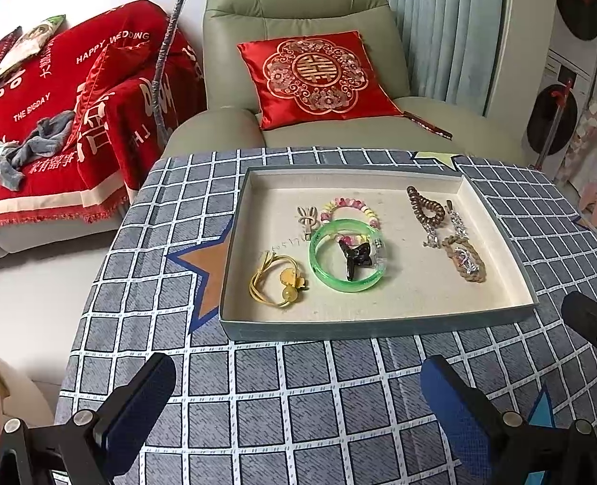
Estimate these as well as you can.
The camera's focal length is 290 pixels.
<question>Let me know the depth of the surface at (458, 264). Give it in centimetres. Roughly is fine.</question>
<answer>28 centimetres</answer>
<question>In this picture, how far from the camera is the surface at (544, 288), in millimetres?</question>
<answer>258 millimetres</answer>
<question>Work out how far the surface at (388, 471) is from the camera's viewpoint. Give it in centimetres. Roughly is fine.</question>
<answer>15 centimetres</answer>
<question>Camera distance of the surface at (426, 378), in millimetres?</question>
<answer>95 millimetres</answer>
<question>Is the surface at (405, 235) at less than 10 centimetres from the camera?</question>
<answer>no</answer>
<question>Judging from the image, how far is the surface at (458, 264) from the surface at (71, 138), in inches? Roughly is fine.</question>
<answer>46 inches</answer>
